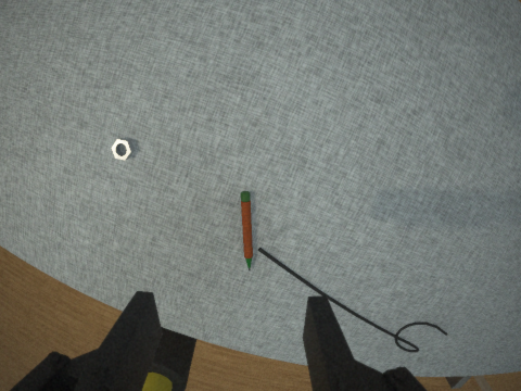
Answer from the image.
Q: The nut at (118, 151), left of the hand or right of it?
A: Left
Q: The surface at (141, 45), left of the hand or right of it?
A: Left
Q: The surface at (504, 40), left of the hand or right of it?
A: Right
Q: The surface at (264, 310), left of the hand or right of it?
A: Right
